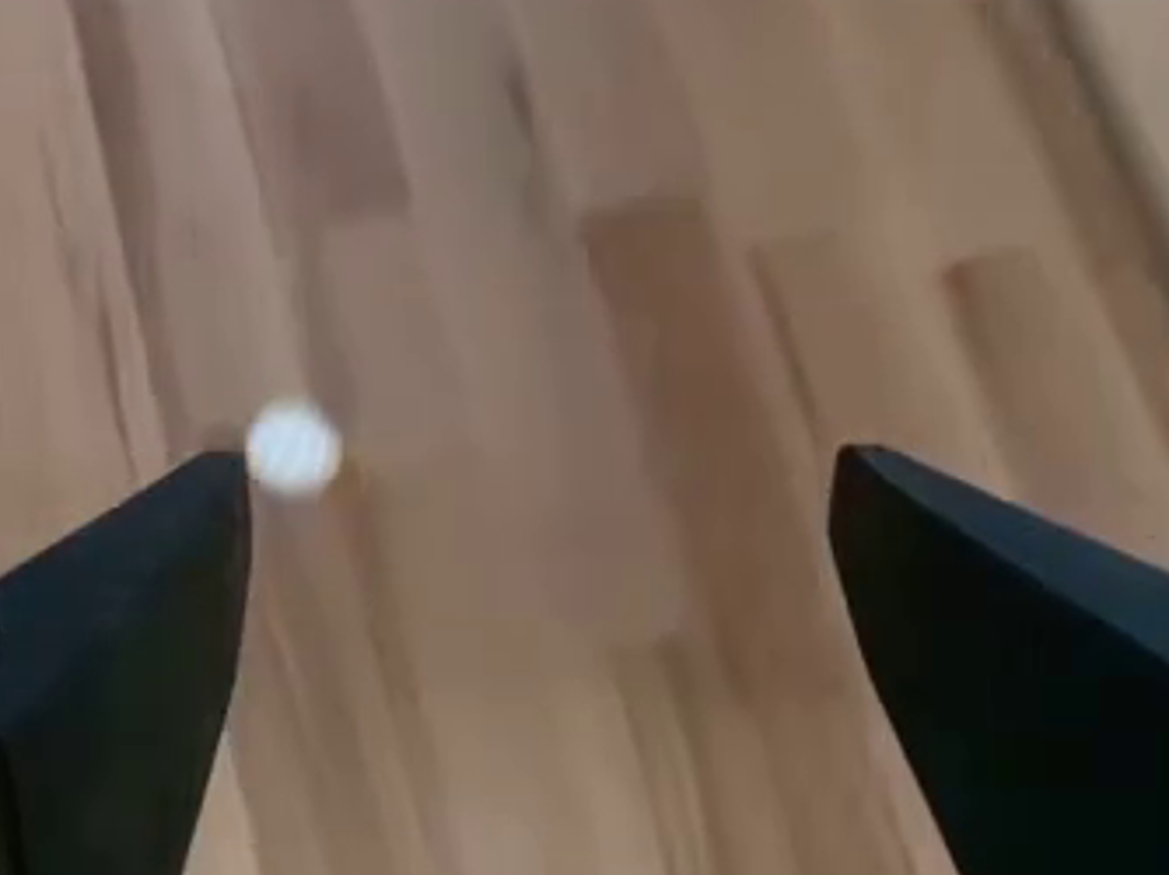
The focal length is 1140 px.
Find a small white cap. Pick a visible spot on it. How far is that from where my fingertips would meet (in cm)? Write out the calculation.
Where the fingertips would meet: at (559, 489), depth: about 10.9 cm
Small white cap: at (295, 449), depth: about 32.2 cm
Forward = object depth - fingertip depth = 32.2 - 10.9 = 21.3 cm
Right of the fingertips: about -5.4 cm
Down from the fingertips: about 2.5 cm
Total distance = sqrt(forward^2 + right^2 + down^2) = sqrt(21.3^2 + (-5.4)^2 + 2.5^2) = 22.1 cm
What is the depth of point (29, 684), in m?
0.063
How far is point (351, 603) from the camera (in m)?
0.312
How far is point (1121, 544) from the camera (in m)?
0.304
